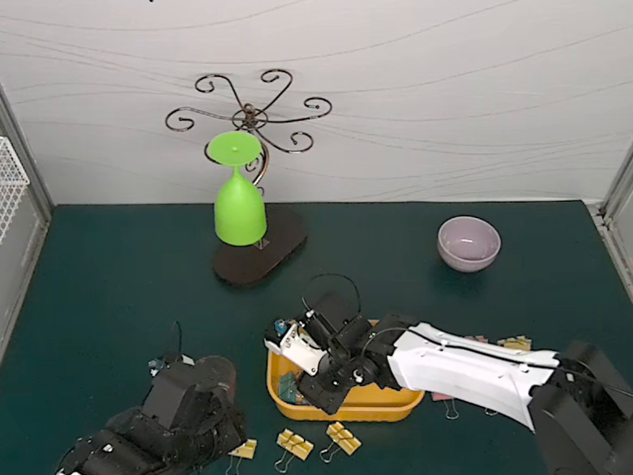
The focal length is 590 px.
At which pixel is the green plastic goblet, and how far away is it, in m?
(241, 211), 0.914 m
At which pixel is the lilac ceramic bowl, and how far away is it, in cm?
(468, 244), 114.6 cm
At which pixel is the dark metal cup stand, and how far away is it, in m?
(216, 110), 0.939 m
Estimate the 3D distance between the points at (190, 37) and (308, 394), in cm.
61.1
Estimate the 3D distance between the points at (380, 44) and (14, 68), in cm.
62.1
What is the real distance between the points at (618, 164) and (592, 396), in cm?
82.0
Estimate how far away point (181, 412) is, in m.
0.613
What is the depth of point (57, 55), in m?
0.993
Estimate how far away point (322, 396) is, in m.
0.825
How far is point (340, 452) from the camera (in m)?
0.903
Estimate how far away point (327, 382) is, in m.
0.798
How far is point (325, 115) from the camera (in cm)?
91.1
